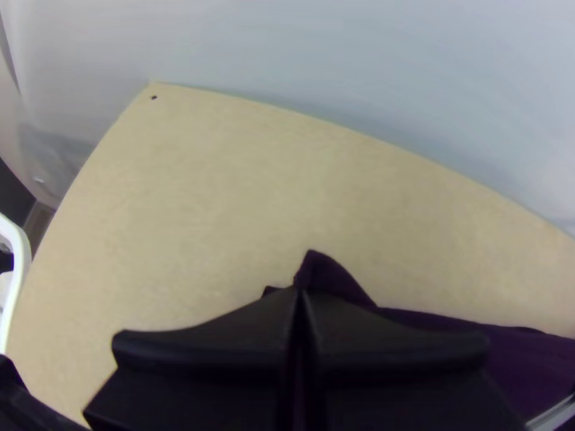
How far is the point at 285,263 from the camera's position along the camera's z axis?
0.20m

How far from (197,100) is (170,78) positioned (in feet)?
0.17

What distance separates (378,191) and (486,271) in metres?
0.14

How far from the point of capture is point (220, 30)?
0.699ft

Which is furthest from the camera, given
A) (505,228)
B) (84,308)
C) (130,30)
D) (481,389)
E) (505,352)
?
(505,228)

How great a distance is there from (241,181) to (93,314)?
16.1 centimetres

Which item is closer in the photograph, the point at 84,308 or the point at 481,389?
the point at 481,389

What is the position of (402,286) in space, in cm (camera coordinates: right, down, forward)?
(9.1, 5.7, 20.2)

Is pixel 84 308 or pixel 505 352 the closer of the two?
pixel 84 308

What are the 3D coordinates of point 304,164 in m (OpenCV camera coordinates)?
(0.015, -0.045, 0.243)

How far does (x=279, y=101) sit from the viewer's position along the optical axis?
279 mm

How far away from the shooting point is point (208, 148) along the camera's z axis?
236 mm

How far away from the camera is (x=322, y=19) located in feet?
0.63

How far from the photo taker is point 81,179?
203mm

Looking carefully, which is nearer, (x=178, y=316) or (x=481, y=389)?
(x=481, y=389)

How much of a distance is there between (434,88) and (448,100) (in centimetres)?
2.2

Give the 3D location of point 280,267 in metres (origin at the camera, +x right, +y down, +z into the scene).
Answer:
(-0.005, 0.038, 0.196)

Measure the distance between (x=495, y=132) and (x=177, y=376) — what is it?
346mm

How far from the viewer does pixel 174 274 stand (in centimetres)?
18.1

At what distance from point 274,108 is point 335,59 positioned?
0.08 metres

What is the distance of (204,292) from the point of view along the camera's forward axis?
0.588 ft

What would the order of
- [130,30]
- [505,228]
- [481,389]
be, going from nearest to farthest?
[481,389] < [130,30] < [505,228]

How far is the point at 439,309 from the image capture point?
0.20 metres
